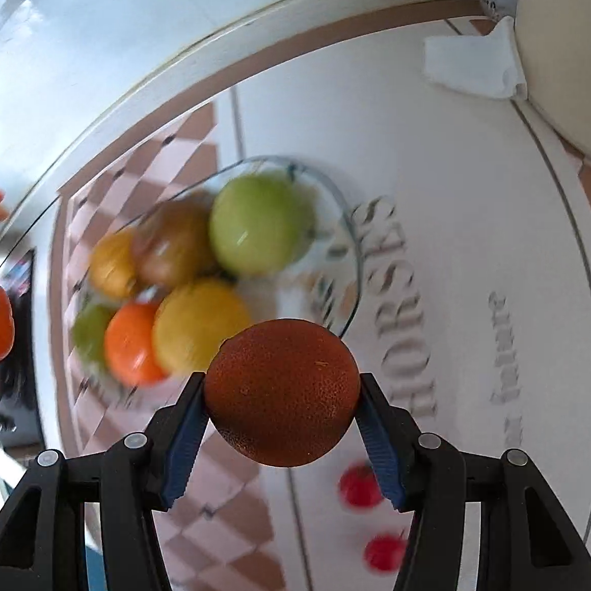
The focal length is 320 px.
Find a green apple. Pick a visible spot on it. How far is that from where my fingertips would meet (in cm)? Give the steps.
Where the fingertips would meet: pixel (283, 385), depth ~ 12.9 cm
Green apple: pixel (261, 224), depth ~ 16.3 cm
Ahead = object depth - fingertip depth = 16.3 - 12.9 = 3.4 cm
Right of the fingertips ~ -1.2 cm
Down from the fingertips ~ -7.5 cm
Straight-line distance = sqrt(ahead**2 + right**2 + down**2) = sqrt(3.4**2 + (-1.2)**2 + (-7.5)**2) = 8.3 cm
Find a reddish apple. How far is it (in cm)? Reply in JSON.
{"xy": [174, 243], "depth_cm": 18.0}
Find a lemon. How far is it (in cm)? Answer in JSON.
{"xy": [198, 324], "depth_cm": 16.2}
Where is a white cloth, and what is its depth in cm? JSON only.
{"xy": [472, 68], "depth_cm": 15.9}
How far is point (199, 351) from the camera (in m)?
0.16
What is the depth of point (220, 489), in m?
0.22
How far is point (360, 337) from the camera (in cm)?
18.9
